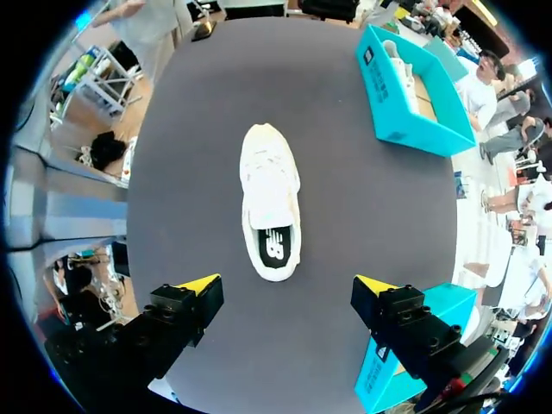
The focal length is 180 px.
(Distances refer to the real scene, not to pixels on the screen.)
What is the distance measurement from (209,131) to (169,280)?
0.36 meters

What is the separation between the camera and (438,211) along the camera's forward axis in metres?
0.39

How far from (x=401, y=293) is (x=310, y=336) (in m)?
0.39

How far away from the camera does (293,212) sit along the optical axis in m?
0.27

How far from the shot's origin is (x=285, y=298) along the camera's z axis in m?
0.36

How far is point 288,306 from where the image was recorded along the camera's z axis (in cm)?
35.6

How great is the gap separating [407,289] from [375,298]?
19mm

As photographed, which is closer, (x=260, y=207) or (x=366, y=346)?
(x=260, y=207)

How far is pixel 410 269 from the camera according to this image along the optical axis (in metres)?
0.38

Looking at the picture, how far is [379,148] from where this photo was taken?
1.269 ft

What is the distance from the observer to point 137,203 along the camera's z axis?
0.34 m

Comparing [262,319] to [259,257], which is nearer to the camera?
[259,257]

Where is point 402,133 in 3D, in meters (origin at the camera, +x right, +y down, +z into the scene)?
(0.265, -0.182, 0.330)

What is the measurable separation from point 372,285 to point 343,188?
31.5 centimetres

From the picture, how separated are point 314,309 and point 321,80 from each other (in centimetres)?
56.9

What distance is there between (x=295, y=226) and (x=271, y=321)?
0.24 m

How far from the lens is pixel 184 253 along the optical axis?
1.140 ft

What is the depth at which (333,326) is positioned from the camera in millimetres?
360

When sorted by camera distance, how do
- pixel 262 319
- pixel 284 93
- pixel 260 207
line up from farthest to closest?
pixel 284 93
pixel 262 319
pixel 260 207

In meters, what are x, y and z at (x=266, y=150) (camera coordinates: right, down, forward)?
(-0.034, -0.101, 0.285)

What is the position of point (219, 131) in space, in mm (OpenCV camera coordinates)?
(-156, -184, 365)

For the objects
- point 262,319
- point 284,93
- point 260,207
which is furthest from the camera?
point 284,93

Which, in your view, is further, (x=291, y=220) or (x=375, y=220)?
(x=375, y=220)
